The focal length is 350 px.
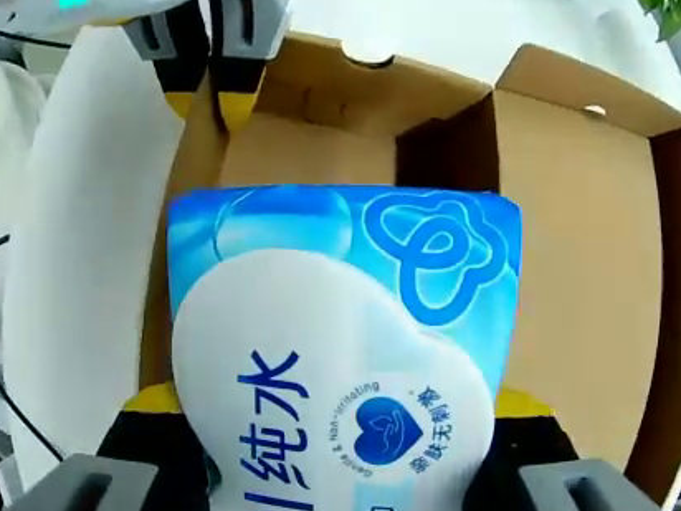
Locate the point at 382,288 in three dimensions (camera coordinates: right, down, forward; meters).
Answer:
(0.008, 0.007, 0.069)

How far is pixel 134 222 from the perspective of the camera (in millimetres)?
204

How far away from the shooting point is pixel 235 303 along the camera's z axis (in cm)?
6.9

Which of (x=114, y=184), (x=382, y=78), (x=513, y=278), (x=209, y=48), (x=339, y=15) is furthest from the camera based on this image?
(x=339, y=15)

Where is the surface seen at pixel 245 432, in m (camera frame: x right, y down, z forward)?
(-0.020, 0.039, 0.068)

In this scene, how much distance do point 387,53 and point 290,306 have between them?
10.64 inches

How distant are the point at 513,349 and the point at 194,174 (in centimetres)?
18.1

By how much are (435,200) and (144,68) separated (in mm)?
258

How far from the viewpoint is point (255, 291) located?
0.069 m

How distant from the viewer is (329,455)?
6.6cm

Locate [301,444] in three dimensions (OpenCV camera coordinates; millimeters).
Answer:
(-8, 40, 66)

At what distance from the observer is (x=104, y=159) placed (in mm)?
201

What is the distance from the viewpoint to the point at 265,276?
0.225 ft

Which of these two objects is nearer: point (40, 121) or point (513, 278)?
point (513, 278)

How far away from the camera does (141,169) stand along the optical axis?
0.680 feet

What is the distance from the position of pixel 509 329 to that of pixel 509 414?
27mm

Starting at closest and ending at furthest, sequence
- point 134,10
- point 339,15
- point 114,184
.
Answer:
point 134,10, point 114,184, point 339,15

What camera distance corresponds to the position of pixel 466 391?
0.066m

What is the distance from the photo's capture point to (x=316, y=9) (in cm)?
25.1

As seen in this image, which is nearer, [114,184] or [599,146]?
[599,146]

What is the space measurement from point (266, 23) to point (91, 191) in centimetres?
17.4

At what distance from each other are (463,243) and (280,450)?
0.200 ft
